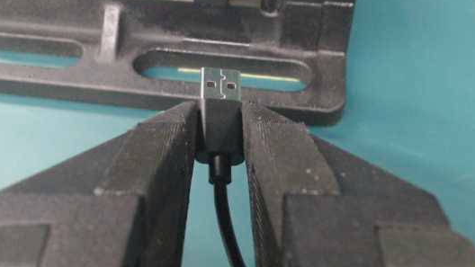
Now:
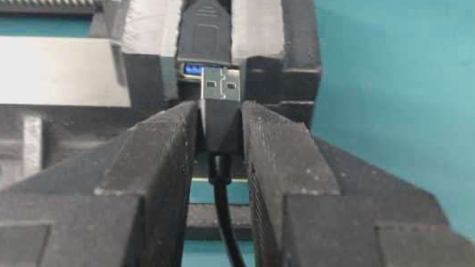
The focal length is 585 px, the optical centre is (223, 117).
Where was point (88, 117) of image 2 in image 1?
[158, 10]
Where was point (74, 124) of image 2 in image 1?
[145, 16]
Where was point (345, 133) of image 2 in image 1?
[385, 52]
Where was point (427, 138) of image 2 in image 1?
[461, 60]
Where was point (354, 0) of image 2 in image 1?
out of view
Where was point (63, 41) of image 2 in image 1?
out of view
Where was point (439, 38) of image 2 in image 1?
out of view
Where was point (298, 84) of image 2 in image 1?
out of view
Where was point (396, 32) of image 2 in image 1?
out of view
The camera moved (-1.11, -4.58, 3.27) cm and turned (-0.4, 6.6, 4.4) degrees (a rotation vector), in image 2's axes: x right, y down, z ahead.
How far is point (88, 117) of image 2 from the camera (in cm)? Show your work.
Match in image 1: (158, 10)
Lens distortion: small
Without the rotation = (158, 10) rotated by (0.4, -6.6, -4.4) degrees = (80, 12)
Parallax in y = 12 - 117 = -105 px
Pixels from centre = 12 - 117 = -105 px
Depth = (focal length × move down - pixels from centre × move ahead) / parallax = (585 × (-4.58) - (-105) × 3.27) / (-105) = (-2679.3 - (-343.35)) / (-105) = -2335.95 / (-105) = 22.2 cm
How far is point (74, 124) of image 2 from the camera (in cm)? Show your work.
Match in image 1: (145, 16)
Lens distortion: small
Without the rotation = (145, 16) rotated by (0.4, -6.6, -4.4) degrees = (67, 18)
Parallax in y = 18 - 124 = -106 px
Pixels from centre = 18 - 117 = -99 px
Depth = (focal length × move down - pixels from centre × move ahead) / parallax = (585 × (-4.58) - (-99) × 3.27) / (-106) = (-2679.3 - (-323.73)) / (-106) = -2355.57 / (-106) = 22.2 cm
